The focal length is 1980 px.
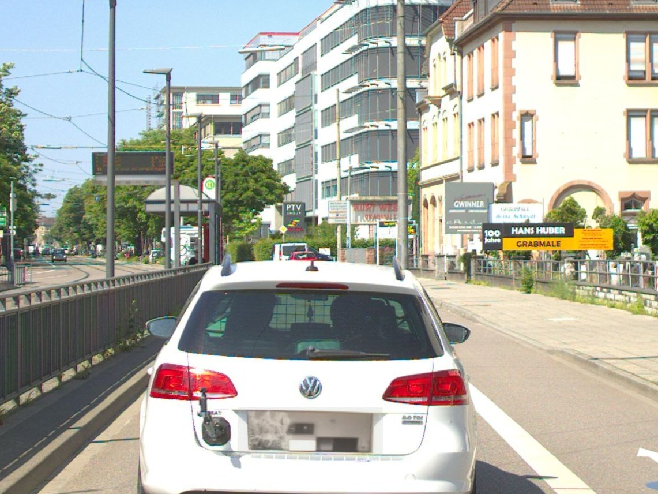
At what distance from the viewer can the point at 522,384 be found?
2268 centimetres

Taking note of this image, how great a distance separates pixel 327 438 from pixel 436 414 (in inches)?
20.9

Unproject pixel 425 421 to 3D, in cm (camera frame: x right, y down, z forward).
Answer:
(45, 81, 919)

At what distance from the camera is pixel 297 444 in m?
9.15

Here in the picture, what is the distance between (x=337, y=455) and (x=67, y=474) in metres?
4.37

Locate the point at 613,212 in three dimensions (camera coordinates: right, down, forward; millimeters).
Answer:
(10753, -1300, 74424)

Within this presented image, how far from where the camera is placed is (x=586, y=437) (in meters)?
16.6

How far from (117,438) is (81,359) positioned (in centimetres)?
363

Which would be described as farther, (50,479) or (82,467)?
(82,467)

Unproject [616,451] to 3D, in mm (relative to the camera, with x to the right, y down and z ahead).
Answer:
(2264, 1601, 15564)

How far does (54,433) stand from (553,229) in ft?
190

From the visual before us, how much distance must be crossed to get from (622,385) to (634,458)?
26.0 feet

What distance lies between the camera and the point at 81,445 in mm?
14342

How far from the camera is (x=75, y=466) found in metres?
13.7

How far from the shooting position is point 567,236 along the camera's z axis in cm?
7182

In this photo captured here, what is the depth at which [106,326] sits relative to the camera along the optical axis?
22.2 m

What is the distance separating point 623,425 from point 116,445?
4842 millimetres

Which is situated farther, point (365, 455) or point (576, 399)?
point (576, 399)

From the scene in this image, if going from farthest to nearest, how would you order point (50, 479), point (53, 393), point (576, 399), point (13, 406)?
point (576, 399) > point (53, 393) > point (13, 406) > point (50, 479)

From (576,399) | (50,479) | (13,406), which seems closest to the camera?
(50,479)

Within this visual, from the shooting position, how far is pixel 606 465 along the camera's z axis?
14.6m

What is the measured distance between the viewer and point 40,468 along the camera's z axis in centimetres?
1291

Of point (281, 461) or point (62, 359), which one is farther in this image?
point (62, 359)
